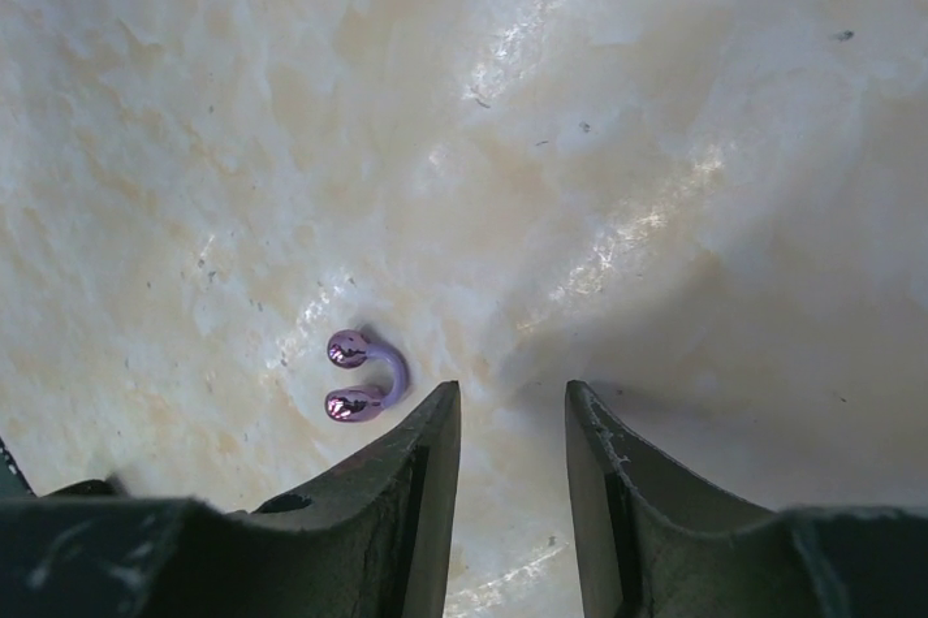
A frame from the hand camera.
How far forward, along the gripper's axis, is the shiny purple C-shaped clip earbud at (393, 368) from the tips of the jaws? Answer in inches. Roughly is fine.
About 1 inch.
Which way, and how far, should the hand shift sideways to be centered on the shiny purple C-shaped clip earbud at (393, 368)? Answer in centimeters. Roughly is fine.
My estimate is 4 centimeters to the left.
